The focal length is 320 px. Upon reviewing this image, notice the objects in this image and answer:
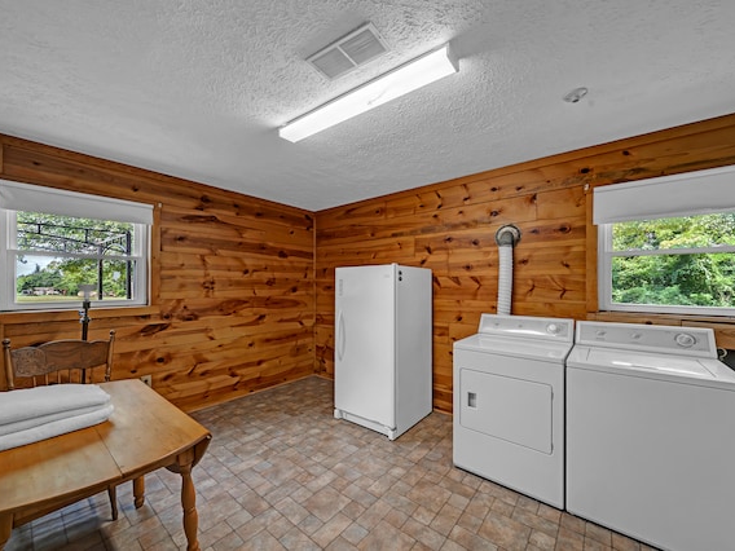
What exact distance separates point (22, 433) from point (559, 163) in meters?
3.33

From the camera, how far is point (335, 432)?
276 centimetres

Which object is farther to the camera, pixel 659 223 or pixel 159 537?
pixel 659 223

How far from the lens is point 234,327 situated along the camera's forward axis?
353 centimetres

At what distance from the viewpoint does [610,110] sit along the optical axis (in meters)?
1.86

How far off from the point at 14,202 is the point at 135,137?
91 cm

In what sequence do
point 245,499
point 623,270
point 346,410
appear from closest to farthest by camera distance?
point 245,499 < point 623,270 < point 346,410

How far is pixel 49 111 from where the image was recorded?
77.3 inches

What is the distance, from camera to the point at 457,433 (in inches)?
87.5

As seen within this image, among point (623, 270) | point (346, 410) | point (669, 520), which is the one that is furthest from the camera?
point (346, 410)

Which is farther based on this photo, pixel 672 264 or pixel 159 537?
pixel 672 264

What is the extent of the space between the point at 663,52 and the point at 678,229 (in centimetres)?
130

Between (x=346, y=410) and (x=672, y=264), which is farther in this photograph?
(x=346, y=410)

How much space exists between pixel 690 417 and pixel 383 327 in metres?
1.91

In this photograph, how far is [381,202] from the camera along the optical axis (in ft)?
12.1

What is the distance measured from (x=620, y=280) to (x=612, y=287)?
0.25ft

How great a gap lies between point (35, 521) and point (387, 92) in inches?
115

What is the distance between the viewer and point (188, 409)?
3.16 m

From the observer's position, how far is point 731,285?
6.45ft

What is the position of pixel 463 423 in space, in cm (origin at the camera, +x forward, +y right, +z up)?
(219, 67, -102)

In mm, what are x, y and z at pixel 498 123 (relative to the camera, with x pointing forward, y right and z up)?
(2024, 844, 970)

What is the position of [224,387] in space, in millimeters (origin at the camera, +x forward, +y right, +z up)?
(3419, -1475, -1164)

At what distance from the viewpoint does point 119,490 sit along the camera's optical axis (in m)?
2.03
